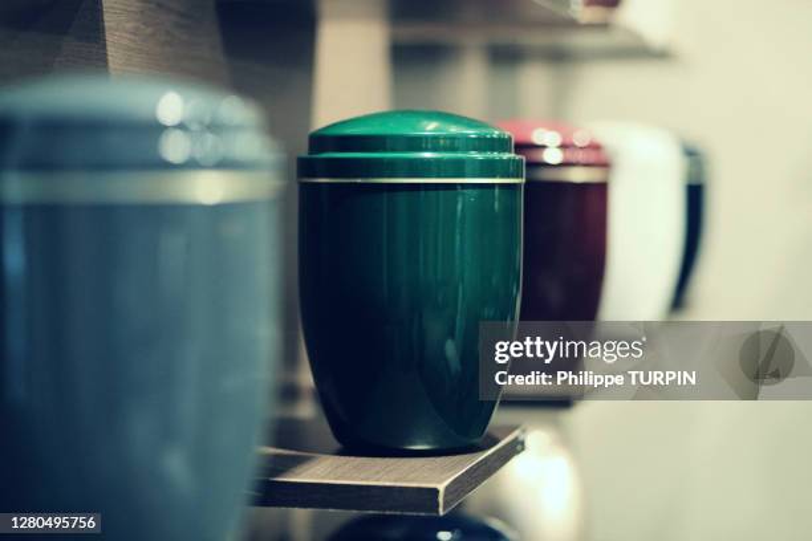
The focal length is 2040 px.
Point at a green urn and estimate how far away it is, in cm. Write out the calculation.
Pixel: (407, 273)
Endpoints: (397, 451), (415, 112)
Apparent size = √((415 - 397)² + (451 - 112)²) = 339 px
Actual size ≈ 28.2 cm
Distance from the camera = focal length · actual size / apparent size = 2040 · 28.2 / 339 = 169.7 cm
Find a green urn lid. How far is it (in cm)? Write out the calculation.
Pixel: (410, 150)
Endpoints: (299, 158), (522, 158)
Apparent size = 522 - 299 = 223 px
Actual size ≈ 18.4 cm
Distance from the camera = focal length · actual size / apparent size = 2040 · 18.4 / 223 = 168.3 cm
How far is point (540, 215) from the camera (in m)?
2.121
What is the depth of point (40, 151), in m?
1.198
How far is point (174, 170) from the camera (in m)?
1.216
